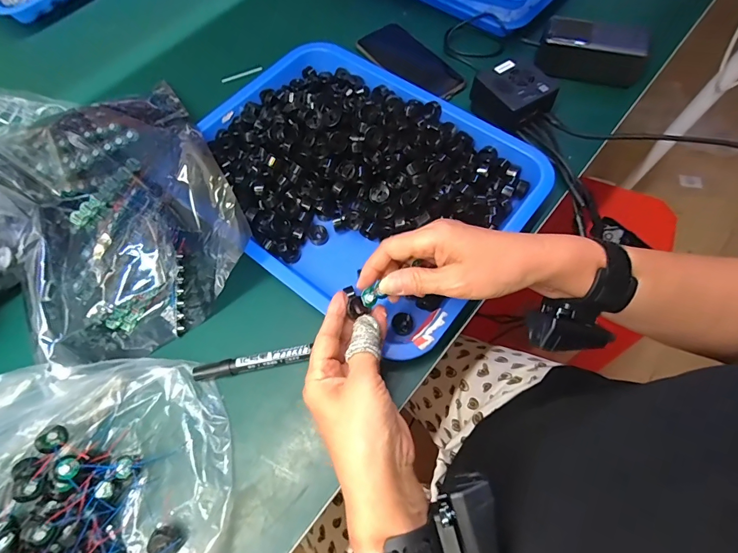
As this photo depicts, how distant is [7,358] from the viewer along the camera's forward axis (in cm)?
41.5

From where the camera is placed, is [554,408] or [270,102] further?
[270,102]

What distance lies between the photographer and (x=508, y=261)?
29.3 cm

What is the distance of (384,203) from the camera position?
0.428 meters

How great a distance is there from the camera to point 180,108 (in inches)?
19.69

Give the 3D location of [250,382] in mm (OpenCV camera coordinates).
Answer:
(-115, 104, 385)

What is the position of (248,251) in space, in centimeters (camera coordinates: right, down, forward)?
(-12.3, -2.6, 40.3)

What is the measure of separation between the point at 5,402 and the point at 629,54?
775mm

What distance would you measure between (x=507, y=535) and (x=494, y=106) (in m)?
0.454

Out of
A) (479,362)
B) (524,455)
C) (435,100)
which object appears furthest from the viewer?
(479,362)

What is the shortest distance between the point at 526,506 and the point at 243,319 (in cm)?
30.5

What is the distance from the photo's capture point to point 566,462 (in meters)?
0.283

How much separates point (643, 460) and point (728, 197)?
153.9cm

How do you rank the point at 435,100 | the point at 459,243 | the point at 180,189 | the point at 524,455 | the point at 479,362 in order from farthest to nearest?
1. the point at 479,362
2. the point at 435,100
3. the point at 180,189
4. the point at 524,455
5. the point at 459,243

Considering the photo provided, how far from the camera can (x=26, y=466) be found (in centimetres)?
34.2

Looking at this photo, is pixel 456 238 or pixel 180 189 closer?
pixel 456 238

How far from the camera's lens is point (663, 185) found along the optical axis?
4.429 ft

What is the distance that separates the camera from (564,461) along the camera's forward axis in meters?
0.286

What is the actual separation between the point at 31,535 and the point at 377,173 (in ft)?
1.414

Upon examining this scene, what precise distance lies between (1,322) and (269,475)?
1.118 feet

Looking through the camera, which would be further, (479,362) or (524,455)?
(479,362)

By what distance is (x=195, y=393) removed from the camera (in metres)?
0.373

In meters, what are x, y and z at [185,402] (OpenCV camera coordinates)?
(-0.171, 0.118, 0.367)
